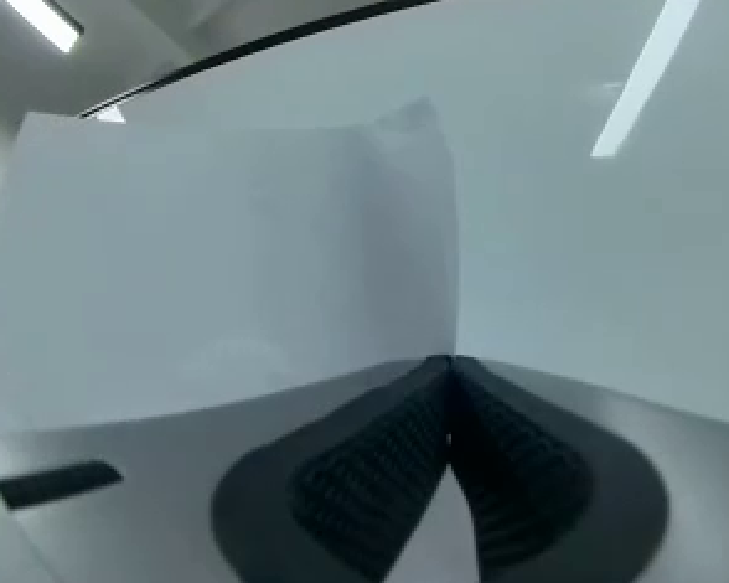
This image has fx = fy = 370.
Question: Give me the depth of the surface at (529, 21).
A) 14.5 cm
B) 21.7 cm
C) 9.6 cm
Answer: B)

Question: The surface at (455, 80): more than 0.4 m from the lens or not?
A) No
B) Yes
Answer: A)

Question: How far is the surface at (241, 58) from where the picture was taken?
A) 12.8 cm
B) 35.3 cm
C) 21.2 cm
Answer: B)

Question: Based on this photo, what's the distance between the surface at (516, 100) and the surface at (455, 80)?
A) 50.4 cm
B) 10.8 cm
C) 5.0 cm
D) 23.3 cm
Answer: C)

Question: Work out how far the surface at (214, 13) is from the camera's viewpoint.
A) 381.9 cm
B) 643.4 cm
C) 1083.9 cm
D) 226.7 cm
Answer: D)

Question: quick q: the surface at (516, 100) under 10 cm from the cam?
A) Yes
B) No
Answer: B)

